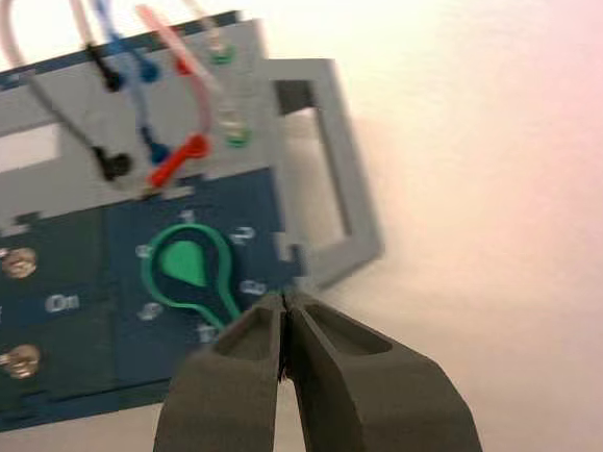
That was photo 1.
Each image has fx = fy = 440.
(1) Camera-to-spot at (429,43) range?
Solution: It's about 35.6 cm away.
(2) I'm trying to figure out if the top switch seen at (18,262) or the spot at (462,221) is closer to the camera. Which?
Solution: The top switch seen at (18,262), it seems.
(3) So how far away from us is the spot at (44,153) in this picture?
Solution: Estimated at 25.1 cm.
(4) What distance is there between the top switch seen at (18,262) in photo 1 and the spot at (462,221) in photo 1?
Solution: Roughly 28.3 cm.
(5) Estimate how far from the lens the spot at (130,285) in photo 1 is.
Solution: Close to 22.7 cm.
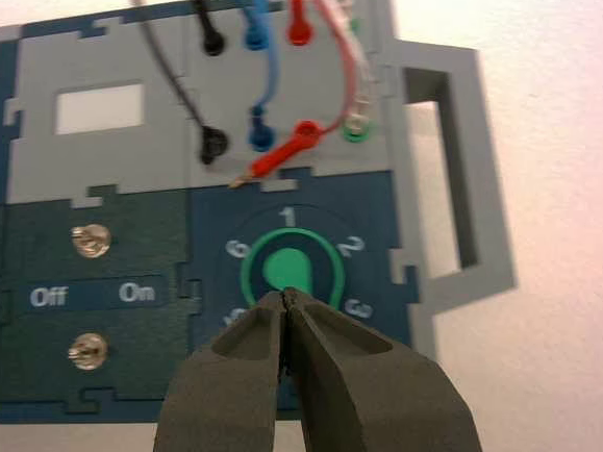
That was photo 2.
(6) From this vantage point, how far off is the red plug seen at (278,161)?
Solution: I'd estimate 20.0 cm.
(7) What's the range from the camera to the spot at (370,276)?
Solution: Estimated at 20.3 cm.
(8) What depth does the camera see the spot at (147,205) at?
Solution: 21.5 cm.
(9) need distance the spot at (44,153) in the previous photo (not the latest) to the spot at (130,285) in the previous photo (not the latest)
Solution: It comes to 10.1 cm.
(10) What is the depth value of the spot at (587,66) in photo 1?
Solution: 34.4 cm.
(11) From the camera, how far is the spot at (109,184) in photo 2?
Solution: Maybe 21.8 cm.
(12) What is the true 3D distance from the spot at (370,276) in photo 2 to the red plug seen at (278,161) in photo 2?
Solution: About 6.6 cm, straight-line.
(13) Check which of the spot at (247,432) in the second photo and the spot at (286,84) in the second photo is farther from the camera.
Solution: Looks like the spot at (286,84) in the second photo.
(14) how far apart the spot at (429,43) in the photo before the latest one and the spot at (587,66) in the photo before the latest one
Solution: Somewhere around 11.3 cm.
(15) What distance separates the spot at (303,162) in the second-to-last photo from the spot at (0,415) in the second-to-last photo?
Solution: I'd say 23.2 cm.
